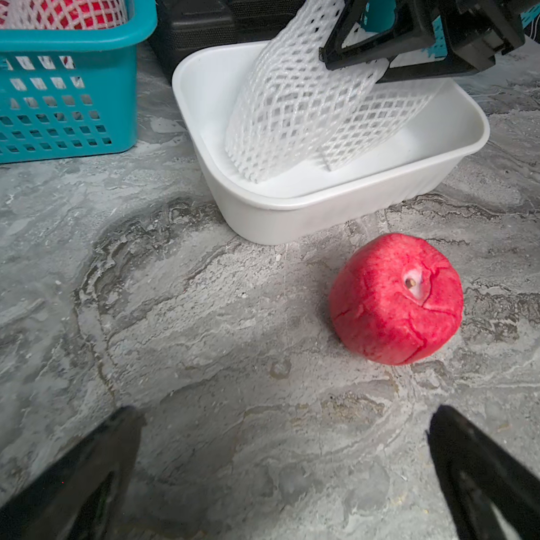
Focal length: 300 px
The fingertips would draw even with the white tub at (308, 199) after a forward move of 11.4 centimeters.
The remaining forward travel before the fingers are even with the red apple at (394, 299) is 6.9 centimeters.
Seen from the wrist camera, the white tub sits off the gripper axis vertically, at 3.4 centimeters up.
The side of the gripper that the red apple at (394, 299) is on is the right.
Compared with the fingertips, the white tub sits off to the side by 1.2 centimeters to the right.
